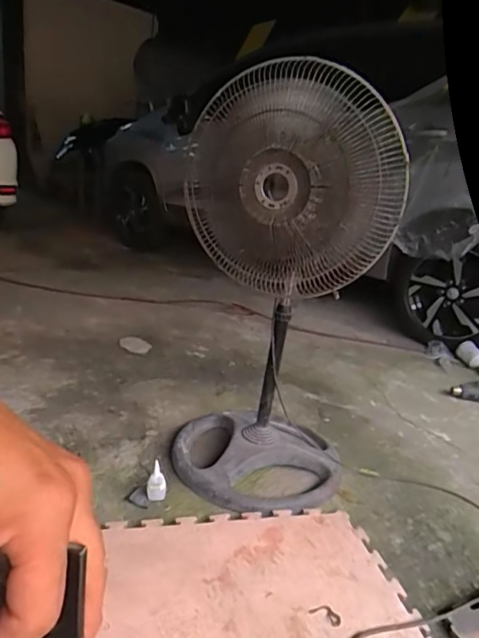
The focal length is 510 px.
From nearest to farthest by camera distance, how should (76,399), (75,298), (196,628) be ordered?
(196,628) < (76,399) < (75,298)

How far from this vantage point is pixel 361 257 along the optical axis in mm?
1088

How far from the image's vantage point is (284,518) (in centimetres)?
122.3

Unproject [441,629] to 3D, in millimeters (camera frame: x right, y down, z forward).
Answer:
(395, 608, 992)

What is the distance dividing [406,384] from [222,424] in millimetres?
935

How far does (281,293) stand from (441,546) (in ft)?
2.386

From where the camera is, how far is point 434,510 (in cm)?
136.6

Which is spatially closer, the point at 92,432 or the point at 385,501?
the point at 385,501

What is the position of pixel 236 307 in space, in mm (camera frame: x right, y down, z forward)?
(-16, -70, 2968)

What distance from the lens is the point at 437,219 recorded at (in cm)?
252.6

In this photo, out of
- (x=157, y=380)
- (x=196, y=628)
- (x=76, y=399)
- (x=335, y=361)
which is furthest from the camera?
(x=335, y=361)

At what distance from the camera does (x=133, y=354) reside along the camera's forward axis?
220.4 centimetres

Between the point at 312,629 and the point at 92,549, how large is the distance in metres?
0.872

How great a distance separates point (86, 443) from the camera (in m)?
1.484

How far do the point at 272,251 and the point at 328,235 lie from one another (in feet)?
0.421

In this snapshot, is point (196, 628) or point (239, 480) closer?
point (196, 628)

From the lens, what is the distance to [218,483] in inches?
51.78

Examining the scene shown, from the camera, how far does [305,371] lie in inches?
85.83

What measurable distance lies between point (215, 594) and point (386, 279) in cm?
214.9

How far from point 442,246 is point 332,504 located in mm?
1708

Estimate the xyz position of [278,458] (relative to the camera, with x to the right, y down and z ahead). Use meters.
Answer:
(0.109, 0.393, 1.426)

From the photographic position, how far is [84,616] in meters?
0.237

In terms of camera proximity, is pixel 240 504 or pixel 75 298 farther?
pixel 75 298
